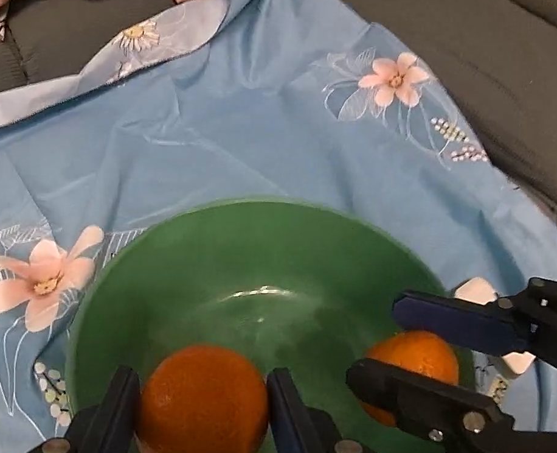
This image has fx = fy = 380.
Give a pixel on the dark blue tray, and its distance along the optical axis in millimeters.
I'd need a view that shows the dark blue tray, and this one doesn't.
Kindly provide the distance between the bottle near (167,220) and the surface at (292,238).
There isn't a bottle in this view.
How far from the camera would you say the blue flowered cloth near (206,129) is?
Estimated at 449 mm.
